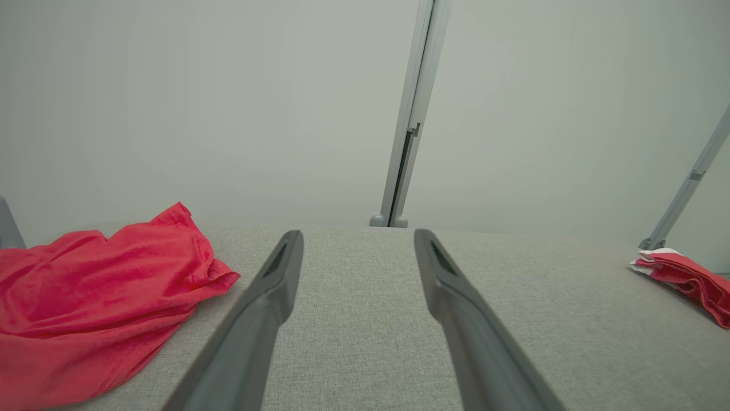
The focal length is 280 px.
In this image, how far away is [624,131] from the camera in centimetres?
77.1

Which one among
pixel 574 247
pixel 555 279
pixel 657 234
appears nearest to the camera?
pixel 555 279

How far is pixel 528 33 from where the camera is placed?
0.627m

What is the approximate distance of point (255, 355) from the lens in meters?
0.063

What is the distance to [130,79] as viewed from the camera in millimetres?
554

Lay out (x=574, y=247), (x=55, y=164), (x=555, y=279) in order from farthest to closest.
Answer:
(x=55, y=164)
(x=574, y=247)
(x=555, y=279)

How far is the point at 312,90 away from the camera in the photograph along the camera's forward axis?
0.622m

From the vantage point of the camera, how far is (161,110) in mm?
590

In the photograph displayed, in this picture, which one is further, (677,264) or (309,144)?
(309,144)

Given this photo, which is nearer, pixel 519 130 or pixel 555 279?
pixel 555 279

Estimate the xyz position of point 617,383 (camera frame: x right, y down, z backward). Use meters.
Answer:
(0.220, 0.144, -0.232)

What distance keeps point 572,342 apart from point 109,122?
878 mm

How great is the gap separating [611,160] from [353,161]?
76.8cm

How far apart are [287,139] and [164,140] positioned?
26.9cm

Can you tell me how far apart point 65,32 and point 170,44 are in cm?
19.6

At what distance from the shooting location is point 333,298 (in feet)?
0.920

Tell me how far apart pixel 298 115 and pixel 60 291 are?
1.741 feet

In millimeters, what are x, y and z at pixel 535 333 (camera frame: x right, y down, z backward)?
(168, 113, -271)

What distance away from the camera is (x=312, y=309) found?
26.2cm

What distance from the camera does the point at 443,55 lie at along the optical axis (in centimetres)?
62.7

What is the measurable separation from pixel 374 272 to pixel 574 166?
794 mm

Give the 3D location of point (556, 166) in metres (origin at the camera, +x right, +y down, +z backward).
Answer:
(0.553, -0.148, -0.796)
